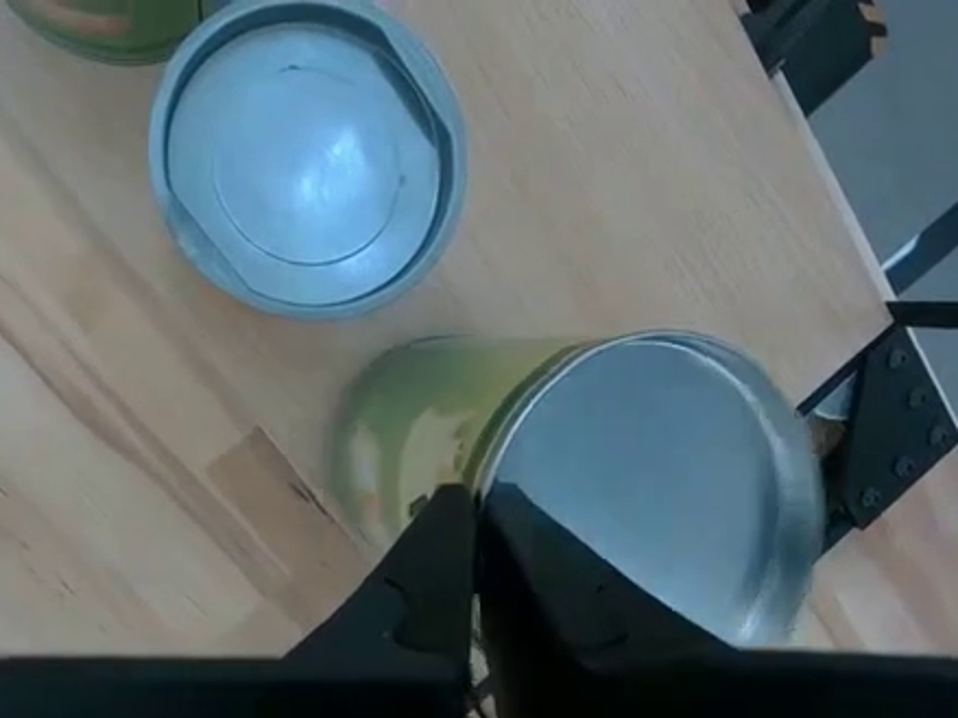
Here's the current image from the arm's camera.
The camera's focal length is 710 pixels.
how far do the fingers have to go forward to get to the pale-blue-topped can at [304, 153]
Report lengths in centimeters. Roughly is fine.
5 cm forward.
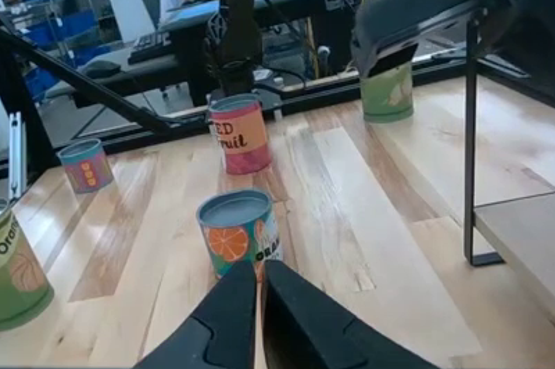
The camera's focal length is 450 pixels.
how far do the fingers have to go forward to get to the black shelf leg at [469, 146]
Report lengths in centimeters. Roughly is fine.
19 cm forward.
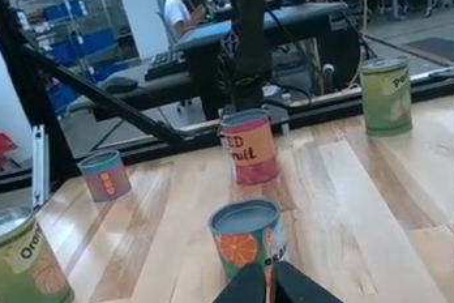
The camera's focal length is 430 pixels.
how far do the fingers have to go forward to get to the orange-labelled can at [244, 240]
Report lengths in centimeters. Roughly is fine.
22 cm forward.
